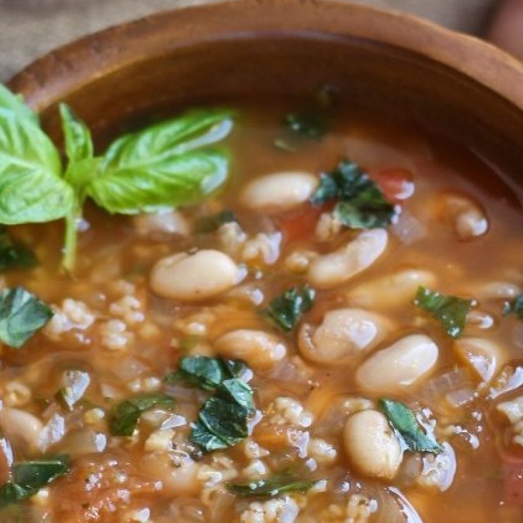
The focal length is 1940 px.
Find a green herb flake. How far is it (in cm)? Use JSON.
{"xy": [273, 485], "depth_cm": 34.3}
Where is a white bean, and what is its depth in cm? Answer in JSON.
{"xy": [342, 335], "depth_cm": 36.3}
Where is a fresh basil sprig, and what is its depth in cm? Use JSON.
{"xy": [27, 163], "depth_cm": 37.7}
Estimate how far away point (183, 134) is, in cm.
39.4
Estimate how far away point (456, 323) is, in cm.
36.6
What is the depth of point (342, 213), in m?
0.39
